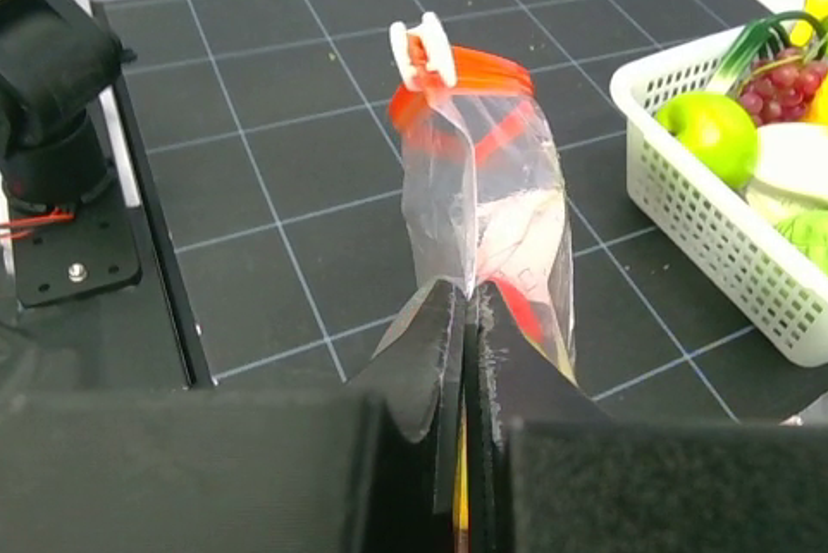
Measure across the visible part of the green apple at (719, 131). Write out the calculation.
Real size ≈ 7.1 cm
Edges: (679, 95), (754, 164)
Size in pixels = √((754 - 679)² + (164 - 95)²) = 102 px
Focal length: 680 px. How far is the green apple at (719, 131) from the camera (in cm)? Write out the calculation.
Distance from the camera = focal length × real size / size in pixels = 680 × 7.1 / 102 = 47.3 cm
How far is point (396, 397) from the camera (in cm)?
8.3
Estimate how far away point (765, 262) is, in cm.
42.0
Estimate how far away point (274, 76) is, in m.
0.591
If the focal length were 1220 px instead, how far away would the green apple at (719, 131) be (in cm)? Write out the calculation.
Distance from the camera = focal length × real size / size in pixels = 1220 × 7.1 / 102 = 84.9 cm
